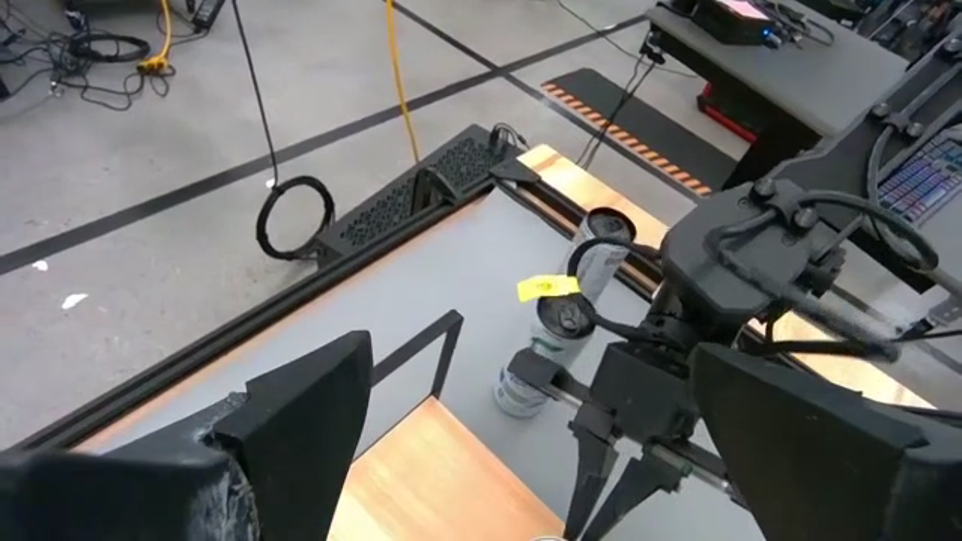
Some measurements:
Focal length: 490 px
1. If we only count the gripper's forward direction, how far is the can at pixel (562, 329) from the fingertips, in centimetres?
27
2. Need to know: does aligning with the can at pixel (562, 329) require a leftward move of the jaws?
No.
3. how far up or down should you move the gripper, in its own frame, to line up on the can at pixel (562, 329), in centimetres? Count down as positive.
13
